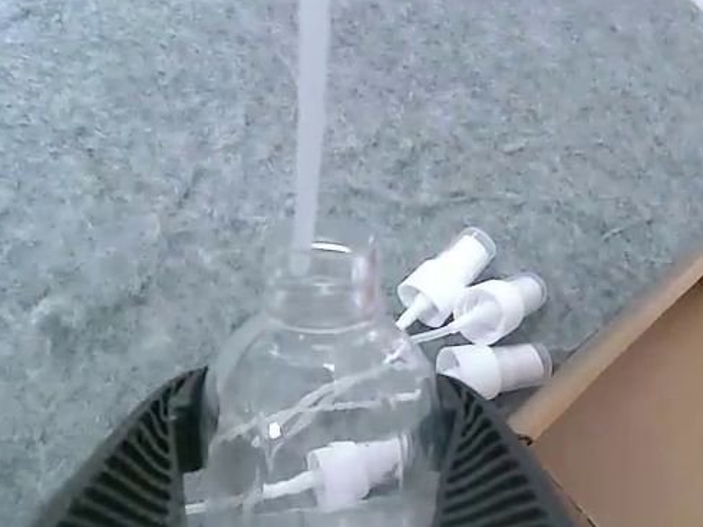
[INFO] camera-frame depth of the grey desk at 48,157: 26.3 centimeters
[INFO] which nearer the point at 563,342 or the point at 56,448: The point at 56,448
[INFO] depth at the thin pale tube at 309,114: 29.8 centimeters
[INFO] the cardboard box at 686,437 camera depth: 26.5 centimeters
